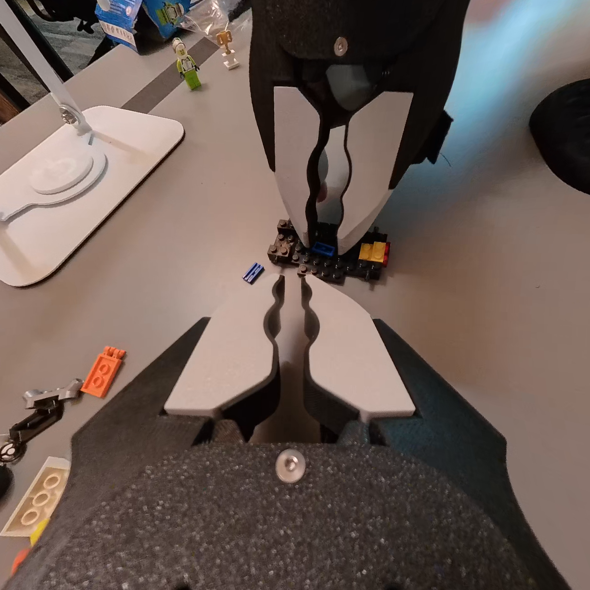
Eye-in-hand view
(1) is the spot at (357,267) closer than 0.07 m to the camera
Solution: No.
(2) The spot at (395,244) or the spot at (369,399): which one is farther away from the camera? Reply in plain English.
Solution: the spot at (395,244)
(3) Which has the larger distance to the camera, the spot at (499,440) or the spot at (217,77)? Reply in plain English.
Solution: the spot at (217,77)
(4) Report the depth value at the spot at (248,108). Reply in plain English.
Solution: I'd say 0.281 m.
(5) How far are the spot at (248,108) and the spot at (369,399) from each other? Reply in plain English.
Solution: Looks like 0.330 m.
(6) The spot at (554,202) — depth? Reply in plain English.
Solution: Maybe 0.181 m.
